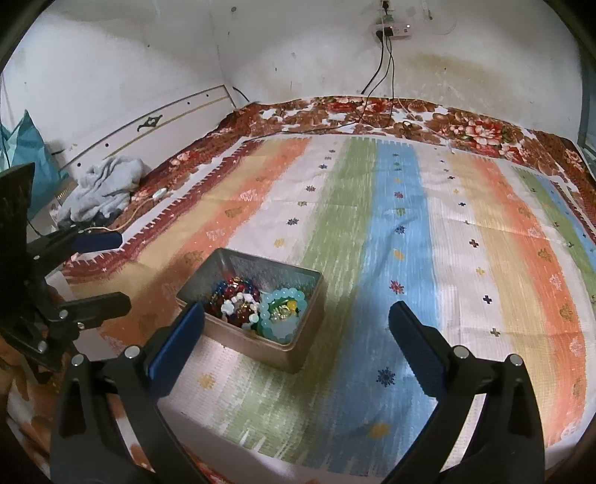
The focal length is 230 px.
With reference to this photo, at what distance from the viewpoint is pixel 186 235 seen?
423 millimetres

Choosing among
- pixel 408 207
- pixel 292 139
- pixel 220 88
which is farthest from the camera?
pixel 220 88

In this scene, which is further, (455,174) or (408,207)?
(455,174)

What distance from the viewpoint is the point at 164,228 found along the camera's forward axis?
0.457 metres

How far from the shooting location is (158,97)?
0.789 metres

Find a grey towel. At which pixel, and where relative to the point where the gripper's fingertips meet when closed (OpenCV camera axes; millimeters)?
[104, 185], offset (-608, -210, 382)

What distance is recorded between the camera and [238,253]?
10.79 inches

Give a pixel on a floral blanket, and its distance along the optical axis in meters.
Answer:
(465,126), 0.672 meters

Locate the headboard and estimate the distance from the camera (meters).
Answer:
[148, 123], 0.773 meters

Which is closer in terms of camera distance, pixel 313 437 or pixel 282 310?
pixel 313 437

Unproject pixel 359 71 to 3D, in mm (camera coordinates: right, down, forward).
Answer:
(302, -837, 869)

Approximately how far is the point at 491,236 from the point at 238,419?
0.480 meters

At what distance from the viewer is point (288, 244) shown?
37.2 cm

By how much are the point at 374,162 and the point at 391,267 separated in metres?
0.365

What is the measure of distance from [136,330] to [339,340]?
0.942 feet

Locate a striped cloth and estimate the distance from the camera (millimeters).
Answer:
[409, 223], 367 millimeters

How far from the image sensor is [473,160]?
1.769 feet

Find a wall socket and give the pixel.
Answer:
(391, 29)

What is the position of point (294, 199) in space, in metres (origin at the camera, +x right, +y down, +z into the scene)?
(-0.007, -0.086, 0.469)

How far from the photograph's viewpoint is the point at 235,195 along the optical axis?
0.517 m

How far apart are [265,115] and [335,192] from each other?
0.776 metres

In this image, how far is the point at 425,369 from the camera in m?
0.068
